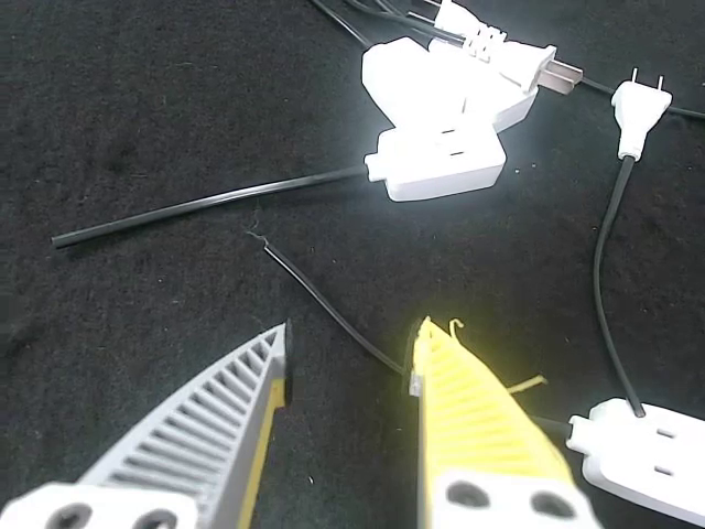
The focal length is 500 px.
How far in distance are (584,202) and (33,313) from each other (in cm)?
23.1

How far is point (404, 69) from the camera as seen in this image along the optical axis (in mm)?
231

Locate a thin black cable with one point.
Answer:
(322, 301)

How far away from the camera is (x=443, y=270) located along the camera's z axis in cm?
20.5

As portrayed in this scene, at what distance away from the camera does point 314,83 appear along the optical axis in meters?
0.250

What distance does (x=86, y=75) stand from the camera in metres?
0.249

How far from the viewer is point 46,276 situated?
0.651 ft

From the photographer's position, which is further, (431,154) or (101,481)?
(431,154)

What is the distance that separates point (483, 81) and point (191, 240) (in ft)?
0.480

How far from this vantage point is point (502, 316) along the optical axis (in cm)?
19.7

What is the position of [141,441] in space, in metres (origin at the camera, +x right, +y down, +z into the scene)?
(-0.034, 0.032, 0.087)

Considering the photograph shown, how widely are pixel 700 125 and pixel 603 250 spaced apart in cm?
9.5

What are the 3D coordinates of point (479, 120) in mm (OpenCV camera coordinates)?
(62, -60, 221)

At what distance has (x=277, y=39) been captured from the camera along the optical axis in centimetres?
26.4

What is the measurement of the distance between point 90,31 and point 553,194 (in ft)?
0.808

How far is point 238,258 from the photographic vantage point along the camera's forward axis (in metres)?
0.205

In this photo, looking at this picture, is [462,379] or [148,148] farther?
[148,148]

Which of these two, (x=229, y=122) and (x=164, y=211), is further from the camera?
(x=229, y=122)
